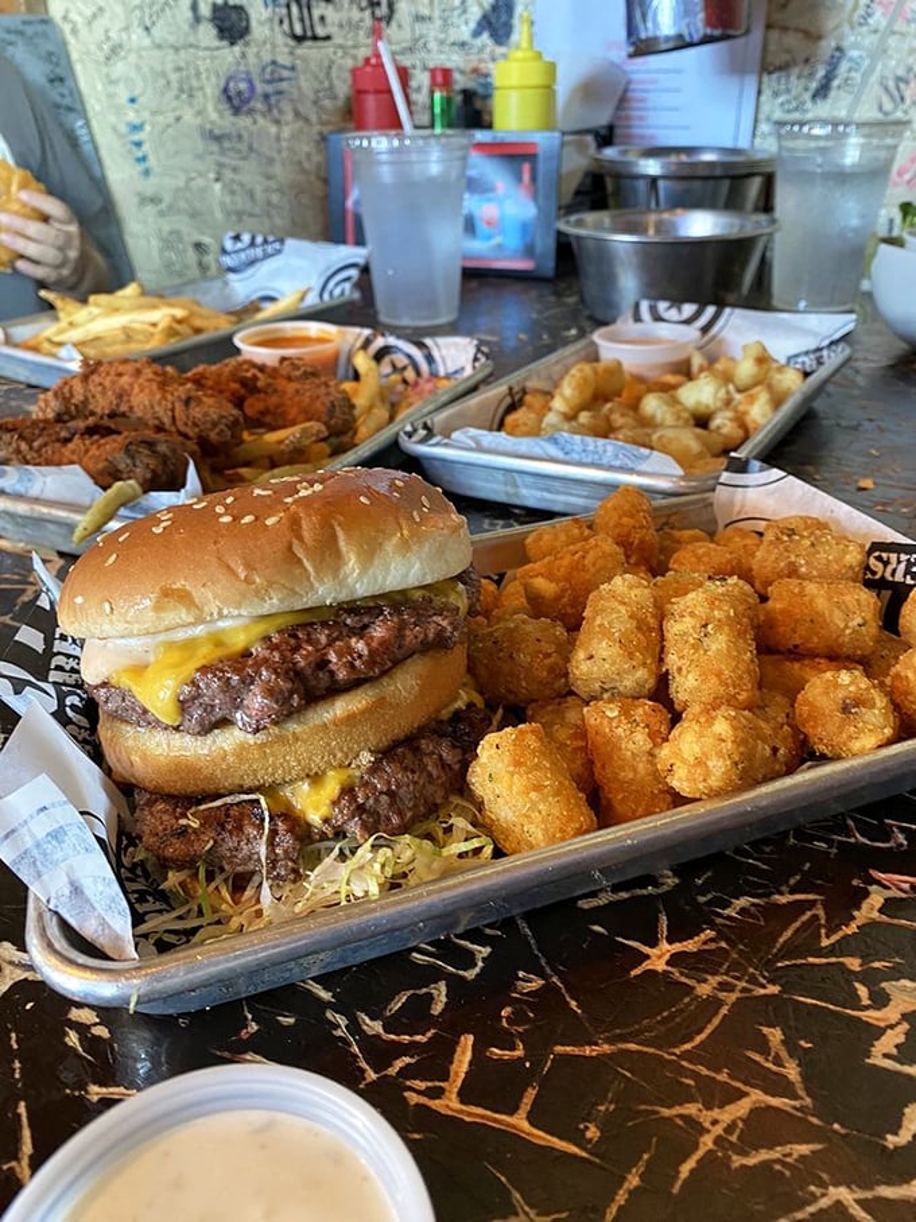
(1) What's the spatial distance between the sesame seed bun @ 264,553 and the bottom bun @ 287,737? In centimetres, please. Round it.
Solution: 6 cm.
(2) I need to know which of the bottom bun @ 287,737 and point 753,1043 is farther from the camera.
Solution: The bottom bun @ 287,737.
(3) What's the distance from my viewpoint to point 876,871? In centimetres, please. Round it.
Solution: 42 cm.
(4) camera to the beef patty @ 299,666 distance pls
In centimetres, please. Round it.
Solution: 42 cm.
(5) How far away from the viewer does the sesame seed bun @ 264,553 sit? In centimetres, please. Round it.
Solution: 43 cm.
